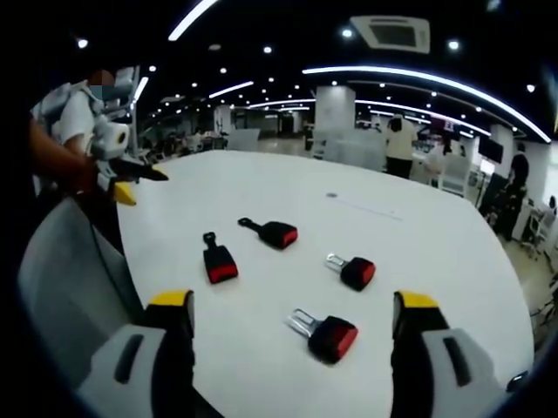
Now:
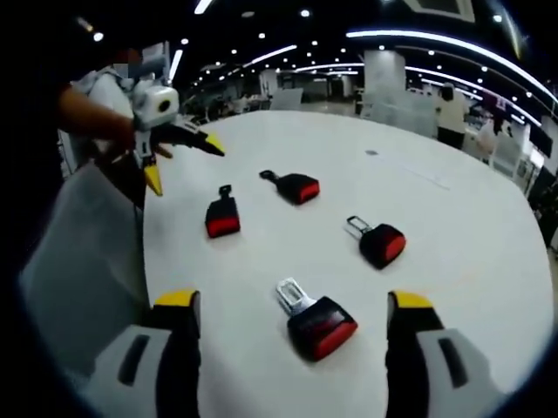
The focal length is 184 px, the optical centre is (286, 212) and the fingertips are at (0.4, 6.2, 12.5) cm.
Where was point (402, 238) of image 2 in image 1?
[372, 266]
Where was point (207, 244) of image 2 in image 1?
[211, 289]
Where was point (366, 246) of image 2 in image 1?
[346, 276]
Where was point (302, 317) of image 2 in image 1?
[320, 333]
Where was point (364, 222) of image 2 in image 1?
[340, 258]
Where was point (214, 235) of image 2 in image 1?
[215, 281]
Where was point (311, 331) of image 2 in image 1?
[328, 340]
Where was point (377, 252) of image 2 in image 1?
[356, 278]
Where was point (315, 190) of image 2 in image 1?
[294, 235]
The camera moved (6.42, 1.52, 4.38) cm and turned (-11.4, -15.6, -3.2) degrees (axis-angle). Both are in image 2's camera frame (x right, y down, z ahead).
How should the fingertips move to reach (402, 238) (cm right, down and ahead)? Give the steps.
Match in image 1: (372, 266)
Lens distortion: too large to triangulate
Estimated depth ~ 18.8 cm
Right of the camera ~ 13.9 cm
Down from the camera ~ 3.0 cm
Offset = (right, down, depth) - fingertips = (13.9, 3.0, 18.8) - (0.4, 6.2, 12.5) = (13.5, -3.2, 6.3) cm
Would the fingertips close on that exact spot? no
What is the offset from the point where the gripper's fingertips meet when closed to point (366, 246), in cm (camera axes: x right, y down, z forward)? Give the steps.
Match in image 1: (346, 276)
Lens distortion: small
With the camera's turn undone = (346, 276) rotated by (11.4, 15.6, 3.2) degrees = (400, 248)
Disparity in x = 400 - 366 = 34 px
Pixels from centre = 400 - 286 = 114 px
Depth = (focal length * move right - pixels from centre * move ahead) / disparity = (184 * 6.42 - 114 * 4.38) / 34 = (1181.28 - 499.32) / 34 = 681.96 / 34 = 20.1 cm
Right of the camera ~ 9.5 cm
Down from the camera ~ 4.0 cm
Offset = (right, down, depth) - fingertips = (9.5, 4.0, 20.1) - (0.4, 6.2, 12.5) = (9.1, -2.2, 7.6) cm
Would the fingertips close on that exact spot? no
